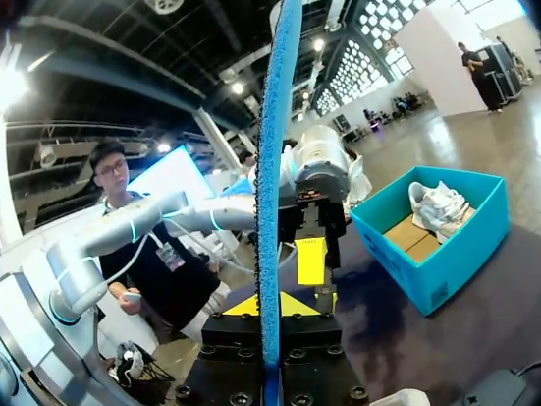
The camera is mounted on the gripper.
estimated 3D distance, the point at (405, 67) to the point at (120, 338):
366.4 inches
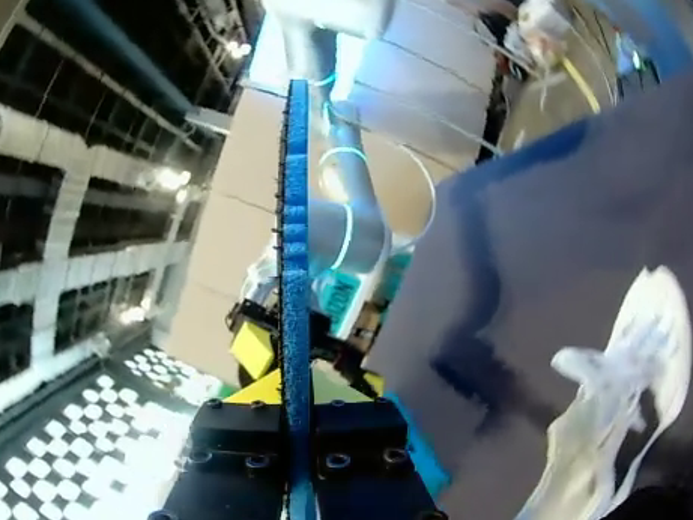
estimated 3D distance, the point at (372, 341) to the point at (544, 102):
76.4 inches
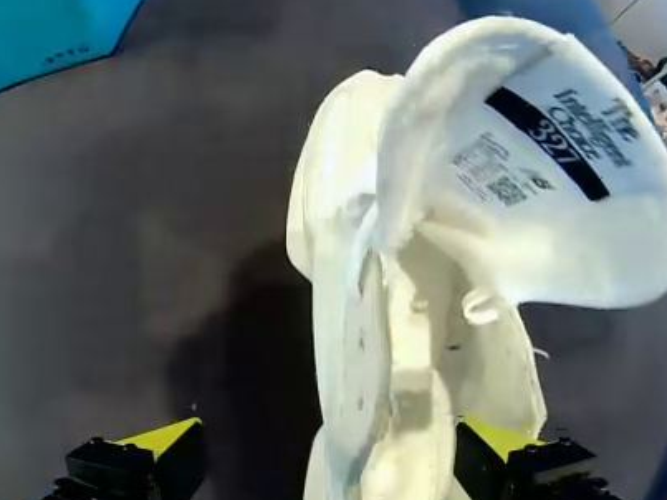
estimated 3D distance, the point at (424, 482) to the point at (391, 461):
0.9 inches
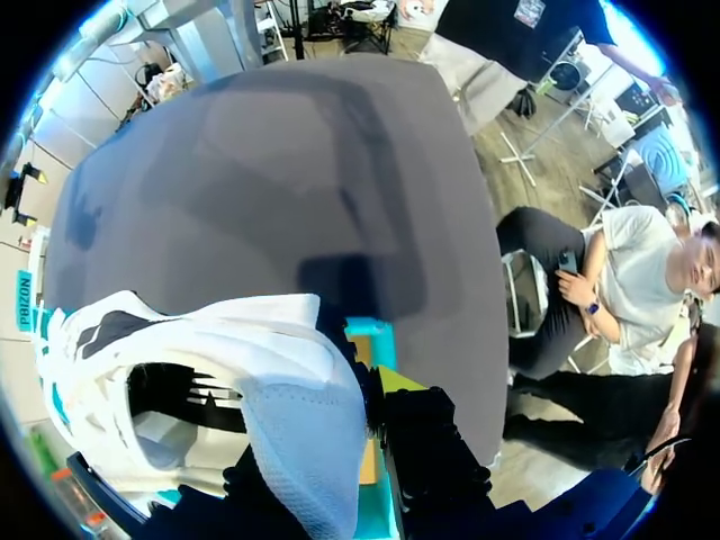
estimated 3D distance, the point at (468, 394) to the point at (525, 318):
45.9 inches
